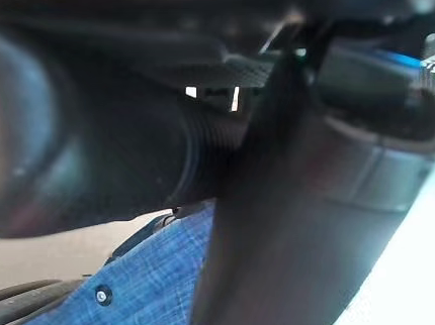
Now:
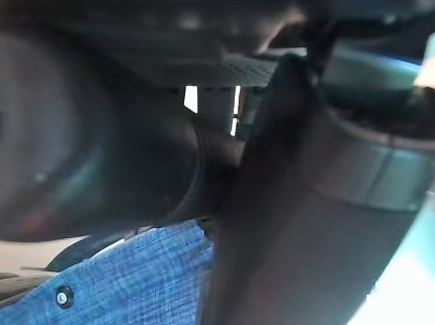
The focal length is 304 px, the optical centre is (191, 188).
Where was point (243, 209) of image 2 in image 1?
on the gripper
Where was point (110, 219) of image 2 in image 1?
on the gripper
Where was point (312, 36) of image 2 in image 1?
on the gripper
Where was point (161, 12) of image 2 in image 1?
on the gripper
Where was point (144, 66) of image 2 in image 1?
on the gripper
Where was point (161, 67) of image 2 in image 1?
on the gripper
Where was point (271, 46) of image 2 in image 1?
on the gripper
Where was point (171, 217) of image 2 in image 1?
on the gripper
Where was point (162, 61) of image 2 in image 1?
on the gripper
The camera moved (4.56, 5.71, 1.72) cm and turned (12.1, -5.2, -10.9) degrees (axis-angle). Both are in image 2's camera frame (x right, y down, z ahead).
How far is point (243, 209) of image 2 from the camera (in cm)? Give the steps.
Same point in image 1: it moves with the camera, so can't triangulate
Depth by eye ≈ 6.9 cm
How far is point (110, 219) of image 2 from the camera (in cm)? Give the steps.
Same point in image 1: it moves with the camera, so can't triangulate
Depth by eye ≈ 5.2 cm
